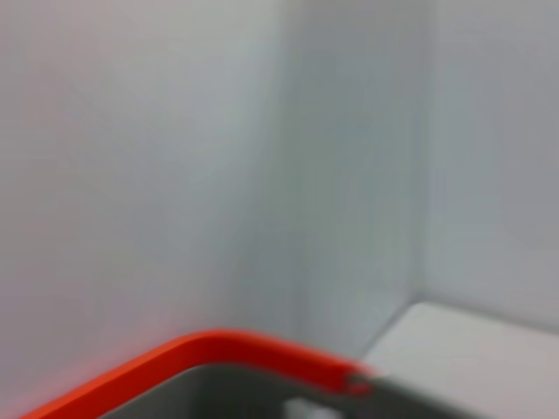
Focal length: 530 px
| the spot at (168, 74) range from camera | 35.7 centimetres |
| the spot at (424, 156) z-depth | 79.7 centimetres |
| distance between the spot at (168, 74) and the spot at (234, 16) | 8.3 centimetres |
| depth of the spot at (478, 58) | 74.2 centimetres |
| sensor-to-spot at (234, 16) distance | 40.3 centimetres |
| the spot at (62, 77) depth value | 29.6 centimetres |
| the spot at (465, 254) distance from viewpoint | 83.1 centimetres |
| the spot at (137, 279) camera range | 36.0 centimetres |
